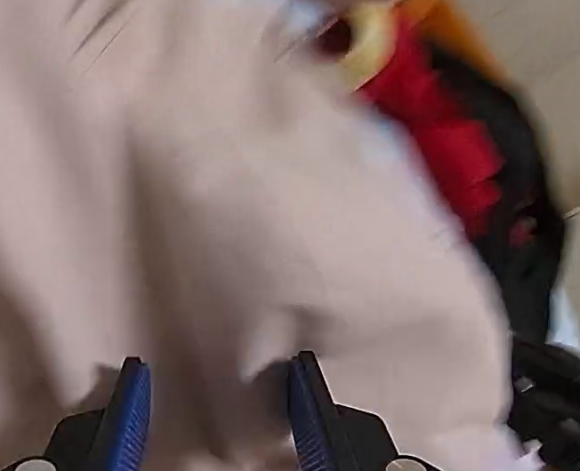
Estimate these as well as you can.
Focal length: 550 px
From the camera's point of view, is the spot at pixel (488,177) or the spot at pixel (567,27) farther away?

The spot at pixel (567,27) is further away.

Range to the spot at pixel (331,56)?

About 594 millimeters from the camera.

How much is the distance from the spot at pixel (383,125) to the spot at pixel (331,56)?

Straight line: 119 millimeters.

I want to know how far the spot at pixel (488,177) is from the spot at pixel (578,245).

~1638 millimeters

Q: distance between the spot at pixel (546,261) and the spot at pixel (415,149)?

Roughly 308 millimeters.

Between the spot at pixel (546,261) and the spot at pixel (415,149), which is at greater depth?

The spot at pixel (546,261) is deeper.

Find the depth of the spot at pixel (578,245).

About 1988 millimeters.

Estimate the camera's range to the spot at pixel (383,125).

Around 668 millimeters.

